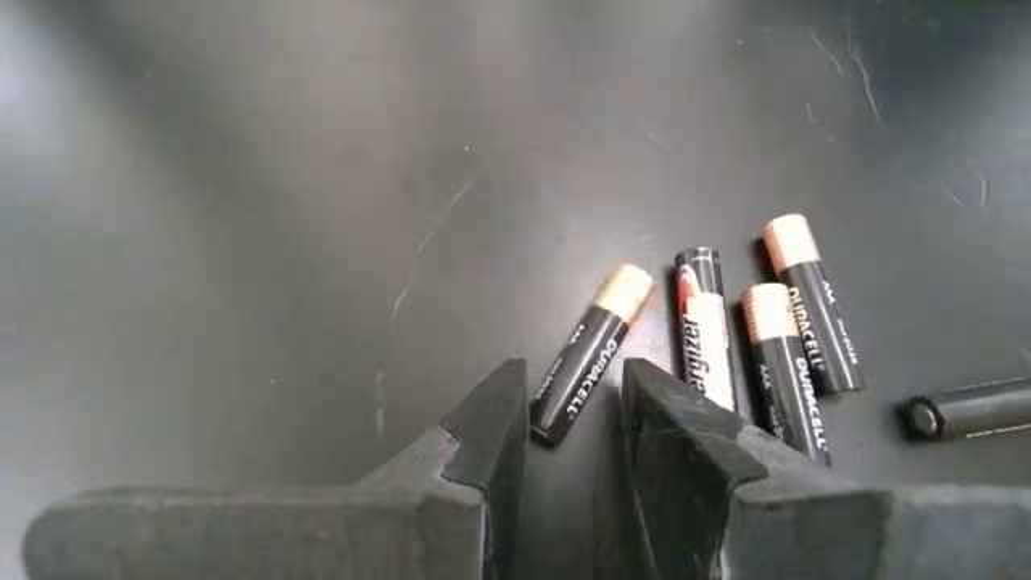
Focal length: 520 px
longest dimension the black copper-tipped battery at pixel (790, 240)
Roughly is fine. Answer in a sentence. Based on the photo, the length of the black copper-tipped battery at pixel (790, 240) is estimated at 42 mm.
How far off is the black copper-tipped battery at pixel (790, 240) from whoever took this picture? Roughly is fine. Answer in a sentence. The depth at the black copper-tipped battery at pixel (790, 240) is 122 mm.
